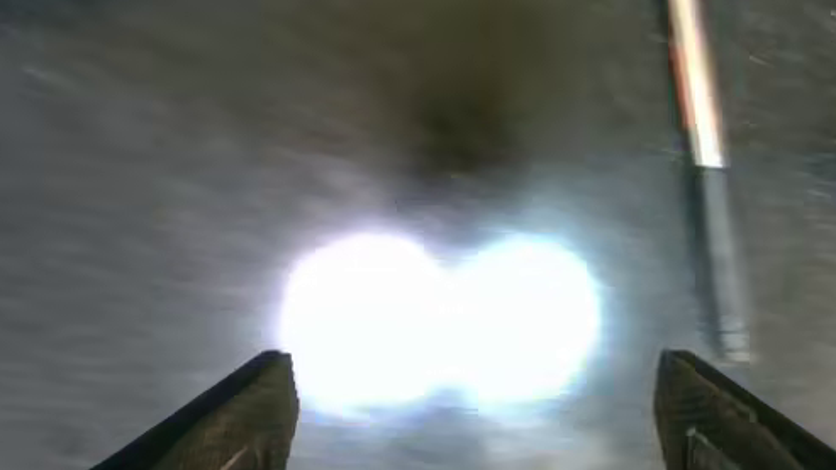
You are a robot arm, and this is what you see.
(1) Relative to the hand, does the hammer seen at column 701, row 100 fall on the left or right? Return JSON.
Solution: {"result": "right"}
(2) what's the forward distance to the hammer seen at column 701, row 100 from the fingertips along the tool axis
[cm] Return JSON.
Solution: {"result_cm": 13.7}
